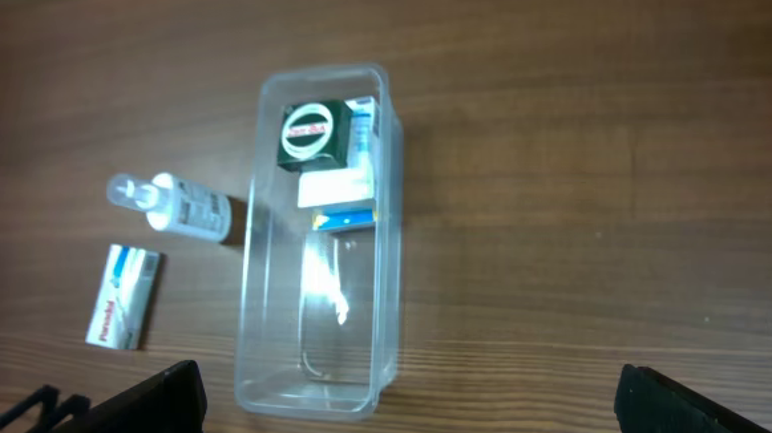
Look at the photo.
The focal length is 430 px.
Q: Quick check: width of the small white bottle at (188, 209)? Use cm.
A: 5.6cm.
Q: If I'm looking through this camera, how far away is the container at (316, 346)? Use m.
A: 0.467m.
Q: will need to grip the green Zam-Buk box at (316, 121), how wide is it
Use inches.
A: 2.6in.
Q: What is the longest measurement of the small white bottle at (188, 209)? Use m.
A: 0.137m.
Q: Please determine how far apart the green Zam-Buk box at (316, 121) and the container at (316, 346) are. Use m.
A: 0.237m.
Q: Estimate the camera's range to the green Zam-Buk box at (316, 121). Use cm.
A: 40.3cm.
